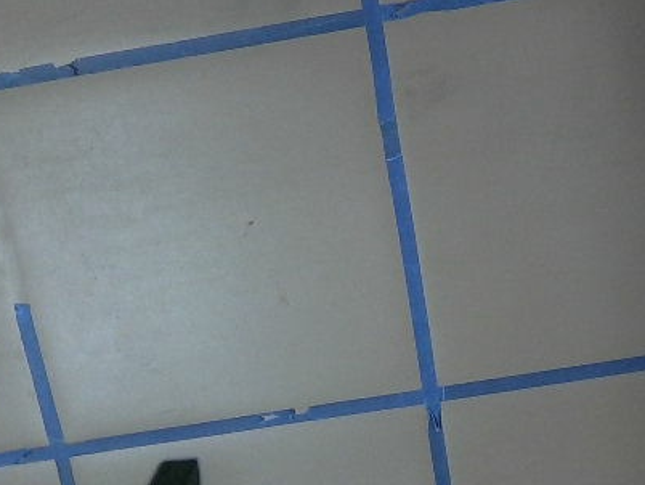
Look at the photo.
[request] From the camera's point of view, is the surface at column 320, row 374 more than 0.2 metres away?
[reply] yes
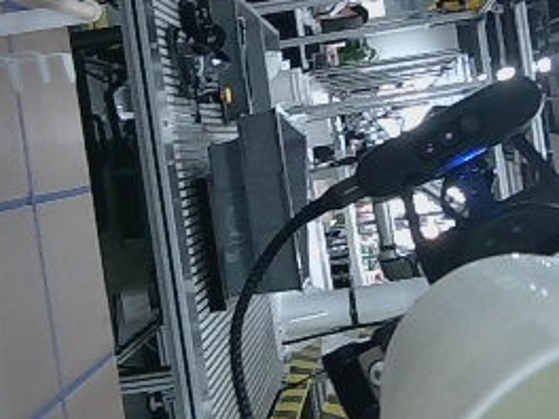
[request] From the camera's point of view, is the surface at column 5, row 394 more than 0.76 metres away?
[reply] yes
